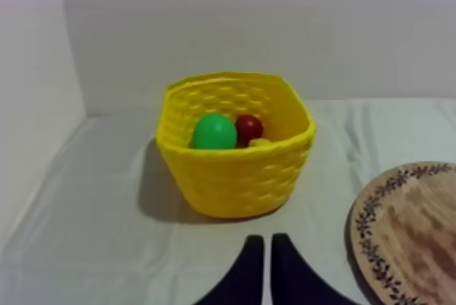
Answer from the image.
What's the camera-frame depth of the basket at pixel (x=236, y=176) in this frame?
38.8 centimetres
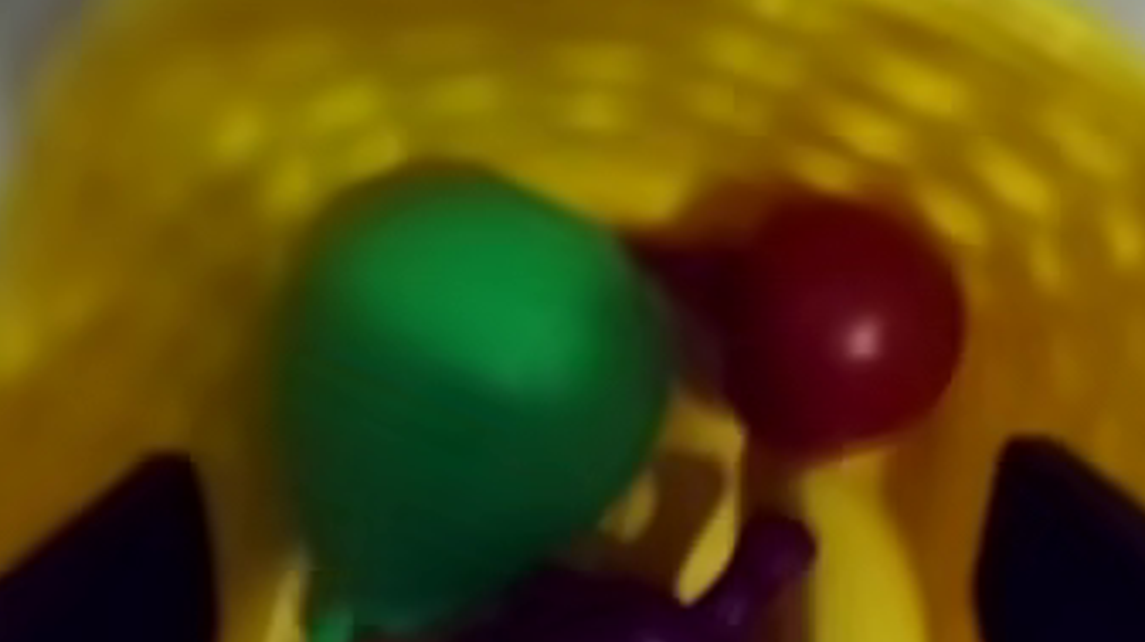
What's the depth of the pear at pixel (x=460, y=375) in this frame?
20.6 centimetres
